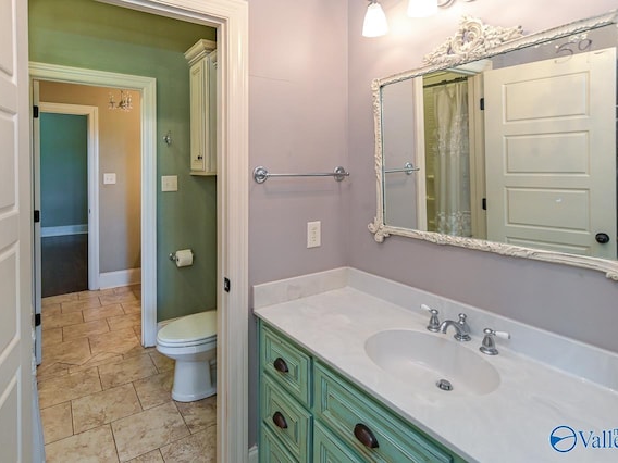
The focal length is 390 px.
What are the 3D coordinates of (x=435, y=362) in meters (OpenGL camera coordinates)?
(0.44, -0.46, -1.38)

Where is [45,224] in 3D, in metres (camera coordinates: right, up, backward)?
(-5.05, 0.14, -7.46)

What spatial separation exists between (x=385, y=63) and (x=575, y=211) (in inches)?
37.7

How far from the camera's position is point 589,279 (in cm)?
110

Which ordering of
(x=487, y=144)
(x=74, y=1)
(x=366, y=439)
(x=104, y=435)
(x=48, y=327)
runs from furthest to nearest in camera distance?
(x=48, y=327) → (x=74, y=1) → (x=104, y=435) → (x=487, y=144) → (x=366, y=439)

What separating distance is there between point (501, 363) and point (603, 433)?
33 cm

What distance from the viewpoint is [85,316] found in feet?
12.2

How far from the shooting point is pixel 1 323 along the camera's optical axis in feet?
2.92

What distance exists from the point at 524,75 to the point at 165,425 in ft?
7.65

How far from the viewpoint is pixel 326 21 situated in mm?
1790

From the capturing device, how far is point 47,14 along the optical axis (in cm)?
254

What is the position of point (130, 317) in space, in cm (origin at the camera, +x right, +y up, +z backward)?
(-170, -82, -371)

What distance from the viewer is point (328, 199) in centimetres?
187

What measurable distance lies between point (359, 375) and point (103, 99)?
4.60 metres

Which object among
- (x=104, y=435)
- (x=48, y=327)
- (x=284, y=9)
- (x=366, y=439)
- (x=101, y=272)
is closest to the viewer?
(x=366, y=439)

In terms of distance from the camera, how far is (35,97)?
8.88ft

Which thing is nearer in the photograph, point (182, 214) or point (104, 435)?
point (104, 435)

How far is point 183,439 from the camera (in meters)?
2.05

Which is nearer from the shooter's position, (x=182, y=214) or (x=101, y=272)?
(x=182, y=214)

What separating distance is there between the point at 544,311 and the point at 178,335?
6.31 ft

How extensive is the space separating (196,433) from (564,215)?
201cm

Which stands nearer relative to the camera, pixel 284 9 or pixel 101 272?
pixel 284 9

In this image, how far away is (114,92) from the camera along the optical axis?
4.46 m
